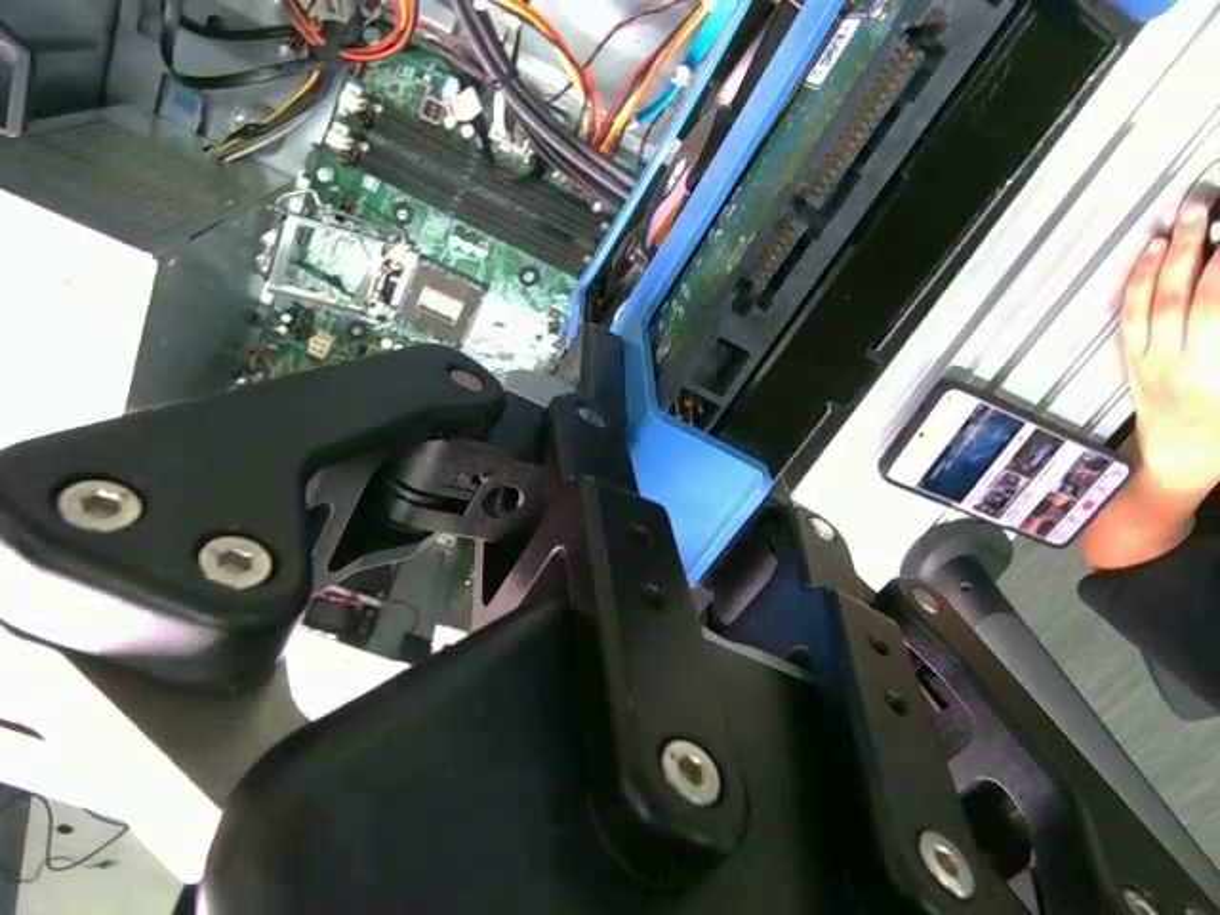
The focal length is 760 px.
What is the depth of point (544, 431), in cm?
11.9
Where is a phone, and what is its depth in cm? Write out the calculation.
Position in the image: (973, 452)
Opposite edges: (982, 519), (1029, 415)
Size in pixels = √((1029 - 982)² + (519 - 415)²) = 114 px
Real size ≈ 7.9 cm
Depth = focal length · real size / size in pixels = 760 · 7.9 / 114 = 52.7 cm
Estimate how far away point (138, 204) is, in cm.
29.9
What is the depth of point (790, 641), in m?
0.105
